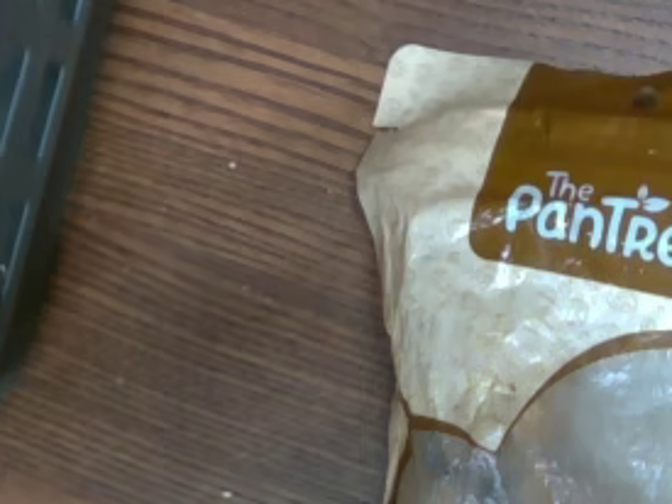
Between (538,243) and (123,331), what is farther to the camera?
(123,331)

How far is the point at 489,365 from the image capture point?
0.650 ft

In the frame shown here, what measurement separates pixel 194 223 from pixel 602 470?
0.475 feet

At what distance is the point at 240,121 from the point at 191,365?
79mm

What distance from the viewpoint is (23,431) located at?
269mm

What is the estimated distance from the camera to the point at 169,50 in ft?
0.847

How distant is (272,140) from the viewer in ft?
0.832

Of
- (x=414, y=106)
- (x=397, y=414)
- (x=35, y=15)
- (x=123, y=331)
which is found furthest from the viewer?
(x=123, y=331)

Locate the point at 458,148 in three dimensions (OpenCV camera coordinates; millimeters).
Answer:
(34, -28, 218)

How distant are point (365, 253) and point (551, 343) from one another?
7.3 centimetres

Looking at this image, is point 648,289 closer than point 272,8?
Yes

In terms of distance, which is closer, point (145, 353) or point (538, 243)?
point (538, 243)

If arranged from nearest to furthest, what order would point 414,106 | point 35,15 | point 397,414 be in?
point 35,15
point 397,414
point 414,106

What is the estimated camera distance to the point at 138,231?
261 mm

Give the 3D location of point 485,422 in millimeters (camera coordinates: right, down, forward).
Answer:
(37, 42, 194)

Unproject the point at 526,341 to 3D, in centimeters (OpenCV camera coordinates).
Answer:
(4.9, 2.3, 19.8)

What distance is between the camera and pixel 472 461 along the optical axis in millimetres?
194

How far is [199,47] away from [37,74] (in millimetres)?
70

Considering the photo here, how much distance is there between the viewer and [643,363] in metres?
0.188

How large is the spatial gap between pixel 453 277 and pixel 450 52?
7.7cm

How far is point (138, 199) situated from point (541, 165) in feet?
0.423

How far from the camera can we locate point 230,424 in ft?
0.844

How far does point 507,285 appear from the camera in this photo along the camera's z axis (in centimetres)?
20.2
